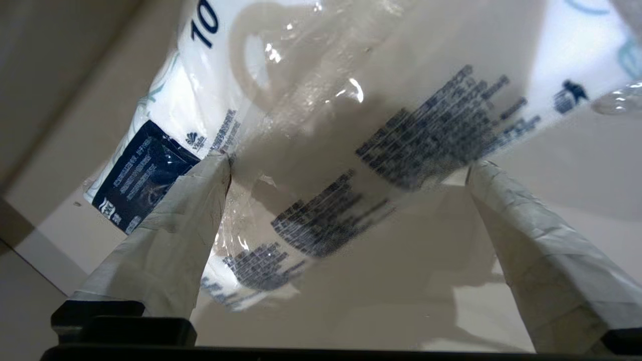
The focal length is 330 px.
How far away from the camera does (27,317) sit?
0.917 feet

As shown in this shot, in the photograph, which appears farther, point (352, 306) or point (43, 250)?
point (43, 250)

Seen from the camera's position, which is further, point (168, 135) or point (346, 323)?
point (346, 323)

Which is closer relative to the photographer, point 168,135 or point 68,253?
point 168,135

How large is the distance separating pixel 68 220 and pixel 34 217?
35mm

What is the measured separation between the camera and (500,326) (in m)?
0.172

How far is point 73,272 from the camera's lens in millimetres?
273

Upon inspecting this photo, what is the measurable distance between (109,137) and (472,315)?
229 millimetres

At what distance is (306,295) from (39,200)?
207 mm

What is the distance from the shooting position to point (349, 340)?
209 millimetres

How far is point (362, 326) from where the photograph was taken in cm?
20.0

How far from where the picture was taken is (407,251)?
0.169 meters

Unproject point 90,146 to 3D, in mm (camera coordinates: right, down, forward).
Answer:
(-142, -24, 199)

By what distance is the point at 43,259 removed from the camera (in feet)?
0.906

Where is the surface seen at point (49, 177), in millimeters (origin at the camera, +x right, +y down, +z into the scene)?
(-186, -6, 221)

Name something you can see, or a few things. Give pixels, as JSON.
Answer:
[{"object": "white tissue packet", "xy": [321, 131]}]

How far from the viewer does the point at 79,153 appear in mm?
203

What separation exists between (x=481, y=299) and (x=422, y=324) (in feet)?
0.124
